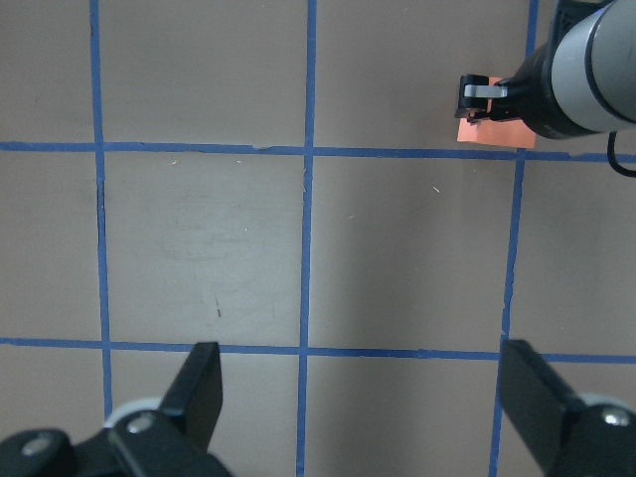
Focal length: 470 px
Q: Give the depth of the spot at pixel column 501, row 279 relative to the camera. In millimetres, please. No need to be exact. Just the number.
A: 539
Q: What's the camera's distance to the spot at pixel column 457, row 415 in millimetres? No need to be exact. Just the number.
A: 563
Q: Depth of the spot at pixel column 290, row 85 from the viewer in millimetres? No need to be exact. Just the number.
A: 513
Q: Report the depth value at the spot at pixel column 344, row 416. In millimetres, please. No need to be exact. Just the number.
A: 565
